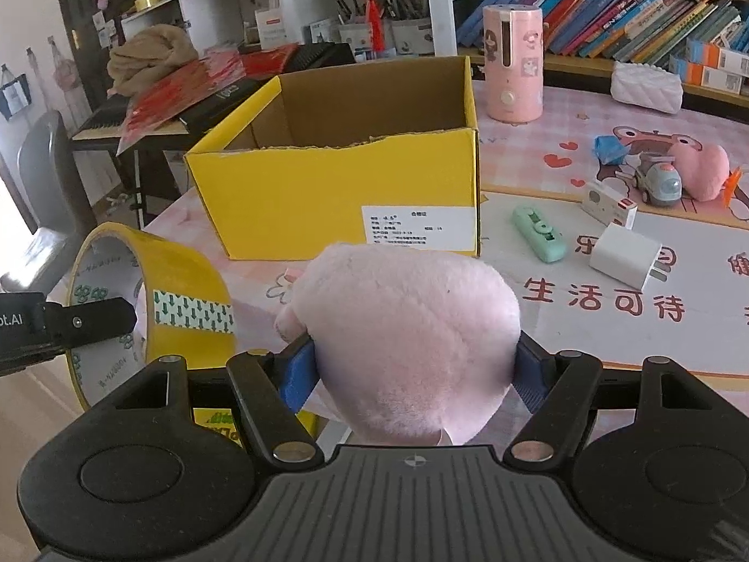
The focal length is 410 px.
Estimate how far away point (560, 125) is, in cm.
52.8
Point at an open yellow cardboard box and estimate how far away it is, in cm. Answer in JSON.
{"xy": [341, 180], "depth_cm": 29.9}
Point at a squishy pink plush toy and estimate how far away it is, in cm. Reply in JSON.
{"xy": [411, 339], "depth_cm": 11.1}
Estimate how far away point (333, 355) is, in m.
0.114
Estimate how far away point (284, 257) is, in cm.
35.2
